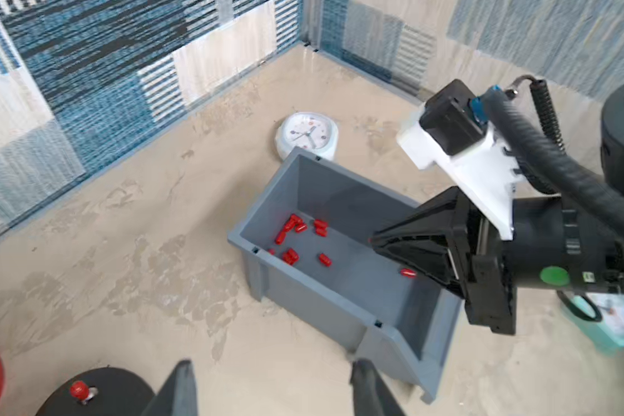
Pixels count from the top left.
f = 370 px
Operator: you're the gripper. is the grey bin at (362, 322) less than 400 mm from your fingertips?
Robot: Yes
